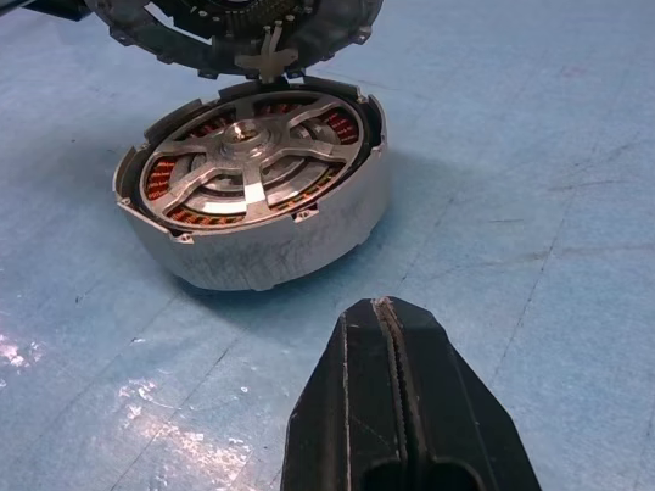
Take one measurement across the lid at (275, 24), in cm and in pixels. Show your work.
Actual size: about 9.9 cm
Edge pixels: (107, 24), (371, 24)
Apparent size = 371 - 107 = 264 px
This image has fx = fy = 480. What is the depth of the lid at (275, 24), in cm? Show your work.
Distance = focal length * actual size / apparent size = 480 * 9.9 / 264 = 18.0 cm
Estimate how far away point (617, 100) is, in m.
0.207
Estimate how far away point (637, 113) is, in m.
0.199
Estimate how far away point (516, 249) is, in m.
0.161
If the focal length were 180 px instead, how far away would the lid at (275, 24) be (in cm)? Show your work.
Distance = focal length * actual size / apparent size = 180 * 9.9 / 264 = 6.8 cm
